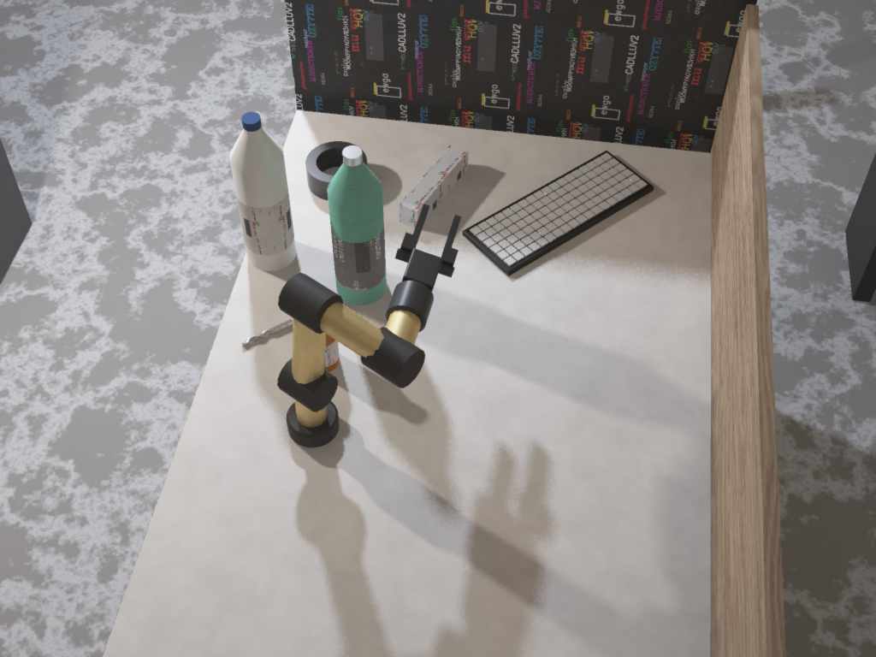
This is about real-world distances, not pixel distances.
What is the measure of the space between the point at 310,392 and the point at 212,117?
6.265ft

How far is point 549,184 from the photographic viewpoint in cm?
217.2

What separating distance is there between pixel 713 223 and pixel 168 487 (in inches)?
41.85

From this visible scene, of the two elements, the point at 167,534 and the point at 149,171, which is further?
the point at 149,171

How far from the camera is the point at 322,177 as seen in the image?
2132 mm

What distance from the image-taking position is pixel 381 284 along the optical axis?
198.2 centimetres

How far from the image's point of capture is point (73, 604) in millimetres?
2411

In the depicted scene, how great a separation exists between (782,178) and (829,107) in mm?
369

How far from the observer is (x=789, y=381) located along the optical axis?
2.793 metres

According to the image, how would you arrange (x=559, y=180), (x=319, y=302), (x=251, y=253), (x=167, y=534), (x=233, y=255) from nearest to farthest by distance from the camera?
(x=319, y=302)
(x=167, y=534)
(x=251, y=253)
(x=559, y=180)
(x=233, y=255)

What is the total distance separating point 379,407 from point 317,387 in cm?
18.1

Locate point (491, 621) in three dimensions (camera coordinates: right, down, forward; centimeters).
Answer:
(7.5, 41.1, 162.2)

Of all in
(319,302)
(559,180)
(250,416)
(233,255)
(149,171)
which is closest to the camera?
(319,302)

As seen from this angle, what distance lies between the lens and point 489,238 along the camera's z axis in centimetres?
207.7

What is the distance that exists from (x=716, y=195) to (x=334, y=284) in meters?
0.710

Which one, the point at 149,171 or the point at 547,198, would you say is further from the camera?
the point at 149,171

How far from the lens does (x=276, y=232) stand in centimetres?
198.0

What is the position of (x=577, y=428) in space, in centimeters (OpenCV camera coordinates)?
(22.2, 15.8, 183.4)

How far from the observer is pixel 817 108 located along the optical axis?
3448 mm

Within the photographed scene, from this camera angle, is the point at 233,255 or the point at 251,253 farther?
the point at 233,255

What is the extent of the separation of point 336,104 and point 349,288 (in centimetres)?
54.6

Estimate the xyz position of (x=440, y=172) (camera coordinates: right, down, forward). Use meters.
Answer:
(0.006, -0.290, 2.145)

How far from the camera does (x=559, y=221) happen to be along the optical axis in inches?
82.85
